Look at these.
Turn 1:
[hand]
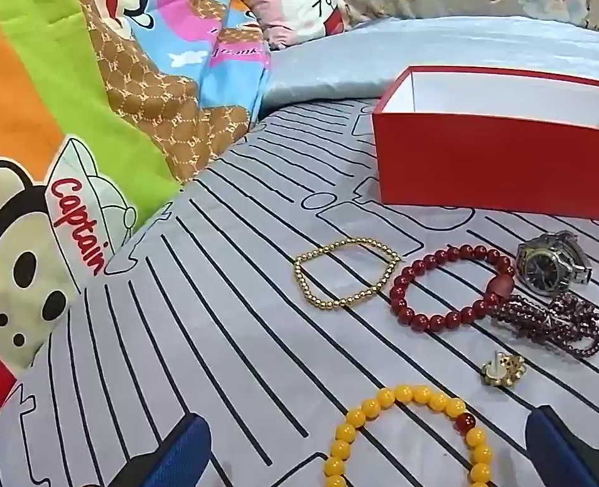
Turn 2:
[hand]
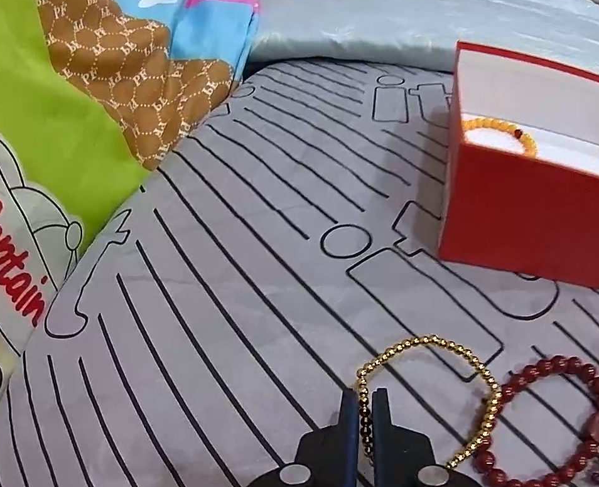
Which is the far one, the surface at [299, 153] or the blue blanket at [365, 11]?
The blue blanket at [365, 11] is further away.
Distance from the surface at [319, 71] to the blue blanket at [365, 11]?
About 6.6 inches, straight-line.
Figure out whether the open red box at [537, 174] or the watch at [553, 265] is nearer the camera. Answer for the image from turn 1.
Should be the watch.
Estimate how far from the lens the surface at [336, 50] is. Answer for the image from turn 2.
About 15.0 inches.
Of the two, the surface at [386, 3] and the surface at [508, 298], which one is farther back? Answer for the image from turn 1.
Looks like the surface at [386, 3].
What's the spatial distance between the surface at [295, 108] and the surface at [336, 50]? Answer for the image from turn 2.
Estimated: 4.7 inches.
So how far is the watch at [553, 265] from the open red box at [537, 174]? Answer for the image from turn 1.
Approximately 2.9 inches.
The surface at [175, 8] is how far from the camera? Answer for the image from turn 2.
Close to 15.0 inches.
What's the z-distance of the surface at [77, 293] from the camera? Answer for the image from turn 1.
It's 10.8 inches away.
